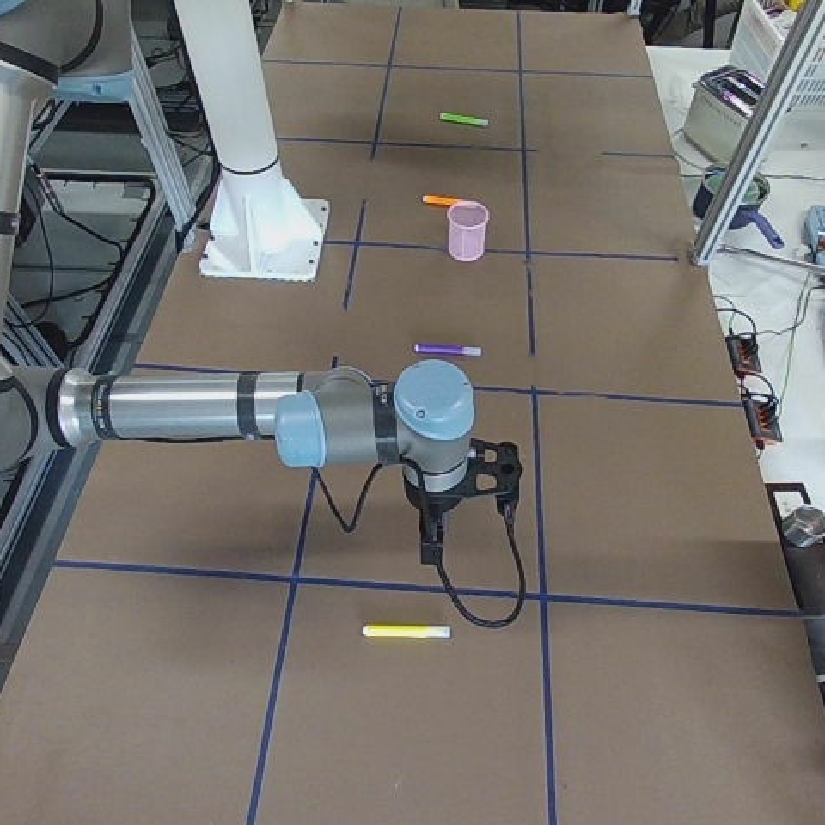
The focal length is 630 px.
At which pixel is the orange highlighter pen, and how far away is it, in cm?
(427, 198), 157.2 cm
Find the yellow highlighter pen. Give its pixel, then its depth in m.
(420, 631), 0.973 m
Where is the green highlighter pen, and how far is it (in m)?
(452, 117), 1.777 m
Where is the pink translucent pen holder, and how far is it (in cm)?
(466, 227), 139.5 cm
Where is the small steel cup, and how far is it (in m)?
(805, 526), 1.090 m
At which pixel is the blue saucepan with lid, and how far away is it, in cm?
(746, 212), 160.4 cm
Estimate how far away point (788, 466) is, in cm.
126.5
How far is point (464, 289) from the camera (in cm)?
140.0
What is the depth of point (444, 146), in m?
1.712
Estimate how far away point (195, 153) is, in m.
1.345
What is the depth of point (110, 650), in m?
0.961
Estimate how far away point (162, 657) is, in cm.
95.7
